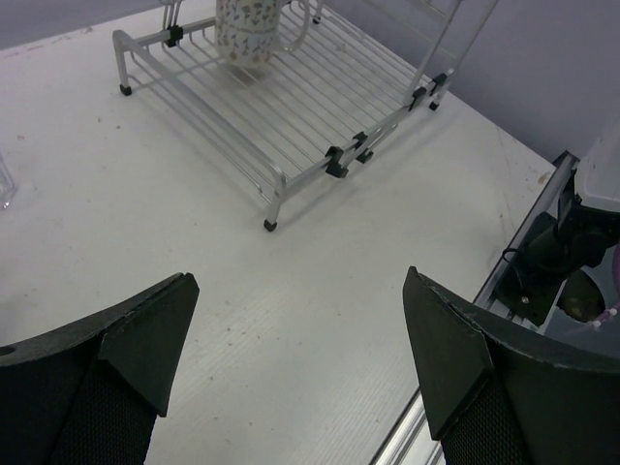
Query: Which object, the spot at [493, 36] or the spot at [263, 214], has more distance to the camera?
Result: the spot at [493, 36]
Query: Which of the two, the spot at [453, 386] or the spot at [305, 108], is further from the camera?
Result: the spot at [305, 108]
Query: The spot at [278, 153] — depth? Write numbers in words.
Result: fifty-three centimetres
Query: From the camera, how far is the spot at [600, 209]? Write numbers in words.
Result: forty centimetres
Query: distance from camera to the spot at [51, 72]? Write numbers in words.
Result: fifty-two centimetres
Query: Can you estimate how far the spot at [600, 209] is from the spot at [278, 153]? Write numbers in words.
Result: thirty-nine centimetres
